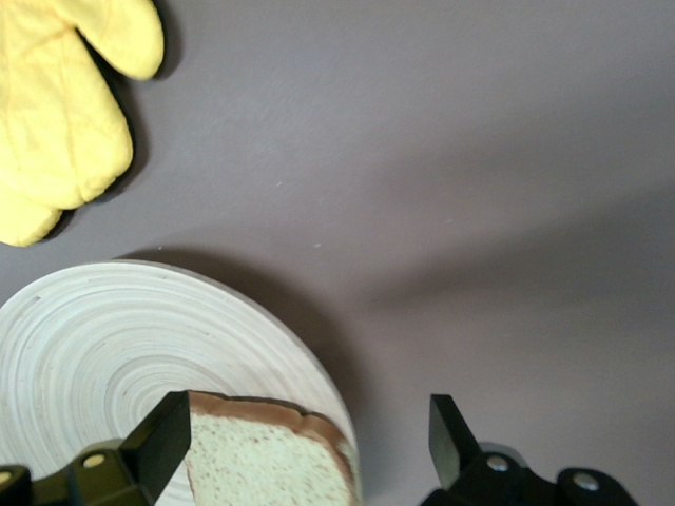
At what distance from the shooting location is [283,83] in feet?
0.81

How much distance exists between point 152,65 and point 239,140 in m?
0.07

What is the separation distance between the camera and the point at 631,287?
249mm

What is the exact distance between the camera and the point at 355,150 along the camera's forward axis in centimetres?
25.3

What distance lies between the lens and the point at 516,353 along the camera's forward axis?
27.3 centimetres

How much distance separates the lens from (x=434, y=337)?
27.9 centimetres

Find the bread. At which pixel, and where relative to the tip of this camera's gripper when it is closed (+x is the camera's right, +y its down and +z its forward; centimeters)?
(269, 460), offset (-3.7, 8.0, 11.1)

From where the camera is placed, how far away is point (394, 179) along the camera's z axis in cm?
25.4

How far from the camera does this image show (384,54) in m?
0.23

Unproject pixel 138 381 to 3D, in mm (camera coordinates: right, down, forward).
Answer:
(-155, 97, 312)

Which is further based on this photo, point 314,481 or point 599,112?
point 314,481

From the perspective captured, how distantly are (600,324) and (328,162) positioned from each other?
0.661 feet

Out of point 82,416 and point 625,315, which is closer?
point 625,315

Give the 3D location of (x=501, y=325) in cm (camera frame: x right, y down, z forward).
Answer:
(10.7, 4.7, 26.9)

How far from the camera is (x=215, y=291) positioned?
0.828ft

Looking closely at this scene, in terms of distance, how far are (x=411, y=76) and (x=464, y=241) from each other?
105 mm

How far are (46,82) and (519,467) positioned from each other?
0.31 m

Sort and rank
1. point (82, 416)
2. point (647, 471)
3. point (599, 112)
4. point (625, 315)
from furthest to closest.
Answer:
1. point (82, 416)
2. point (647, 471)
3. point (625, 315)
4. point (599, 112)
